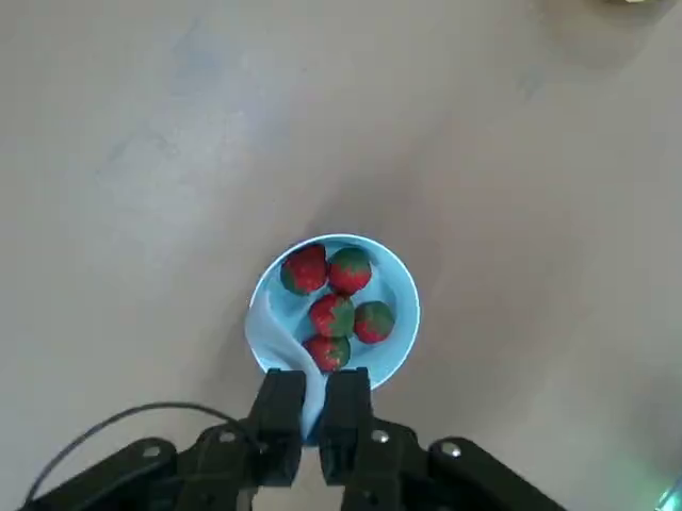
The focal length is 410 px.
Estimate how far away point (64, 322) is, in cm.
28.9
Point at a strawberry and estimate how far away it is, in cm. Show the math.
Location: (333, 314)
Edge pixels: (309, 315), (353, 315)
Size in pixels = 353 - 309 = 44 px
Real size ~ 3.1 cm
Distance from the camera = focal length * real size / size in pixels = 410 * 3.1 / 44 = 28.9 cm
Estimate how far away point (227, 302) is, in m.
0.311
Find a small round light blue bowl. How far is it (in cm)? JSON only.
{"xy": [391, 286], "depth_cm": 31.2}
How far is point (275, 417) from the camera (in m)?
0.113
